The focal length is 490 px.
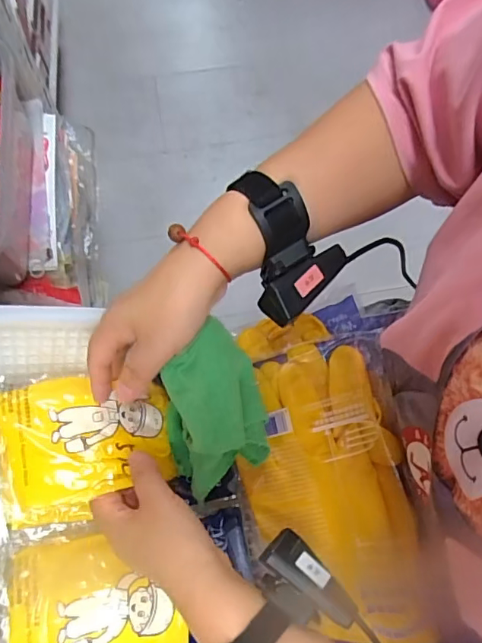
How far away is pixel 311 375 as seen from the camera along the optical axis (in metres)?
0.40

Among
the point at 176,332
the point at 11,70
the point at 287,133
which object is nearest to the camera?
the point at 176,332

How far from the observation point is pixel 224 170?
1172 millimetres

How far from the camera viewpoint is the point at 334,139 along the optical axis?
36.7 centimetres

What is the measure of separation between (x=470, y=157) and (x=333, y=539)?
0.28m

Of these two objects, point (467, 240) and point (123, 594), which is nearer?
point (467, 240)

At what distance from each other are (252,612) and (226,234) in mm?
248

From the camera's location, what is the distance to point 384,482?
35.7 cm

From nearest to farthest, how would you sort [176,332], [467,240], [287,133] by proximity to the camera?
[467,240]
[176,332]
[287,133]

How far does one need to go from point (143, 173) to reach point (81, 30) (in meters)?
0.36

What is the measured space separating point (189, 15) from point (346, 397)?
117.8 centimetres

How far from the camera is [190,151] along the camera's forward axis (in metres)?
1.18

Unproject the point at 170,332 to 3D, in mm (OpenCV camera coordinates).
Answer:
(-49, 12, 355)

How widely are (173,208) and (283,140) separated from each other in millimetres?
288

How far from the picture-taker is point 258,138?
3.890 feet

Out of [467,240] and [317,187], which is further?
[317,187]

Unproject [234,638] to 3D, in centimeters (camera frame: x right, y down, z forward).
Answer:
(-0.4, 19.5, 26.9)

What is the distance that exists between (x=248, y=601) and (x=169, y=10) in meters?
1.33

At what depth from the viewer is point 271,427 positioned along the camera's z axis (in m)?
0.40

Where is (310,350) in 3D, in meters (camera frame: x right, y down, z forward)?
(0.057, 0.028, 0.407)

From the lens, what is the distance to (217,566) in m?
0.30

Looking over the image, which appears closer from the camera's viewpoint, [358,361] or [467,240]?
[467,240]

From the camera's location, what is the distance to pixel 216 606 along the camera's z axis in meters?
0.28
